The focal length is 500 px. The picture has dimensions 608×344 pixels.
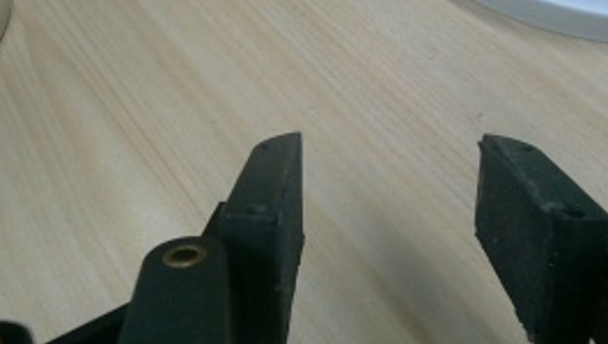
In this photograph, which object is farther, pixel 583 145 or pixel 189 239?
pixel 583 145

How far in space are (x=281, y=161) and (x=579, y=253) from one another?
0.049 meters

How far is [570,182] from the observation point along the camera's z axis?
7.4 cm

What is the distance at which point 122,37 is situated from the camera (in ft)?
0.615

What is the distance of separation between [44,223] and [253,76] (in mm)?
82

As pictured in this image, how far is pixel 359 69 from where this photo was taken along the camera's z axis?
0.534 feet

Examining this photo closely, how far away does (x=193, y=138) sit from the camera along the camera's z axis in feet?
0.547

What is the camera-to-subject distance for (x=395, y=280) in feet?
0.455

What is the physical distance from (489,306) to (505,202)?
0.196 feet

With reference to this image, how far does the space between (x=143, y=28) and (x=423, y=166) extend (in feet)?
0.378

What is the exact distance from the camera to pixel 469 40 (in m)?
0.158

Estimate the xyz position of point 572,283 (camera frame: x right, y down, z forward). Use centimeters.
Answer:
(3.8, 1.6, 6.9)

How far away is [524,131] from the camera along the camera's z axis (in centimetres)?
14.4

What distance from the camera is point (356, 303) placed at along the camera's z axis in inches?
5.47

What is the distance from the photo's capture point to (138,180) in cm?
16.6

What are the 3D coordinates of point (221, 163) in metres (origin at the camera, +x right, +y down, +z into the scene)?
(-0.026, -0.003, 0.162)

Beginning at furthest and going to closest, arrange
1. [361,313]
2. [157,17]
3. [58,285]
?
[157,17] > [58,285] > [361,313]

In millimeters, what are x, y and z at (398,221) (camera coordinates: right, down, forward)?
(28, 14, 144)

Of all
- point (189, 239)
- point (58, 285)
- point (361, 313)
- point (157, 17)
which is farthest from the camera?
point (157, 17)

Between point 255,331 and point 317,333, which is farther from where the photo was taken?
point 317,333

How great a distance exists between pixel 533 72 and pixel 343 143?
0.064m

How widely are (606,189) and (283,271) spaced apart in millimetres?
107

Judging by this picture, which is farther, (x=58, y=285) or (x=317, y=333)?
(x=58, y=285)
